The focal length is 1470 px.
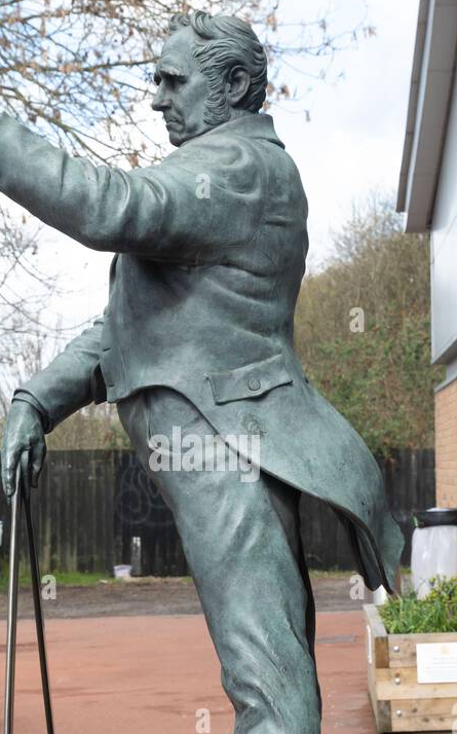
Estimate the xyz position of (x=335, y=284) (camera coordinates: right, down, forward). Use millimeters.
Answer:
(2455, -1886, 34083)

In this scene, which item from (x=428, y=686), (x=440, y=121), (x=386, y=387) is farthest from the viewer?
(x=386, y=387)

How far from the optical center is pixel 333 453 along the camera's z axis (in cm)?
343

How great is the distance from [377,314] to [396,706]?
23298 mm

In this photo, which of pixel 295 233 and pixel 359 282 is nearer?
pixel 295 233

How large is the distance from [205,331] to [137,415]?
289 mm

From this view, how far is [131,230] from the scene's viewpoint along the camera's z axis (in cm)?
312

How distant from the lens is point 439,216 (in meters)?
17.7

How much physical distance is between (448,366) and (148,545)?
9.83 meters

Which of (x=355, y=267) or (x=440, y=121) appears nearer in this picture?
(x=440, y=121)

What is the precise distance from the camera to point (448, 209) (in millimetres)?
16253

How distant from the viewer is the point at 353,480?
3.43m

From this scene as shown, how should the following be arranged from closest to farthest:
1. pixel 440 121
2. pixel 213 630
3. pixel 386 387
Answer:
pixel 213 630, pixel 440 121, pixel 386 387

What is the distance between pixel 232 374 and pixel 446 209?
13.5 m

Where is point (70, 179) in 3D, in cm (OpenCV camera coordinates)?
(-33, -38, 306)

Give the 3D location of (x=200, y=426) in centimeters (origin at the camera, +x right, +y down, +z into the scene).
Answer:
(-6, 14, 342)

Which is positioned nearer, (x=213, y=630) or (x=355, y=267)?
(x=213, y=630)

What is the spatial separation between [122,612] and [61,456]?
247 inches

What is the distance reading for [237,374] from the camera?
3.43 metres

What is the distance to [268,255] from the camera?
3.47 meters

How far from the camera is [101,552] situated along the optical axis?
25991mm

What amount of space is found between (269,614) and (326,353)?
28.4 meters

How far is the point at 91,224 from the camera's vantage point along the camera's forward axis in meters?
3.06
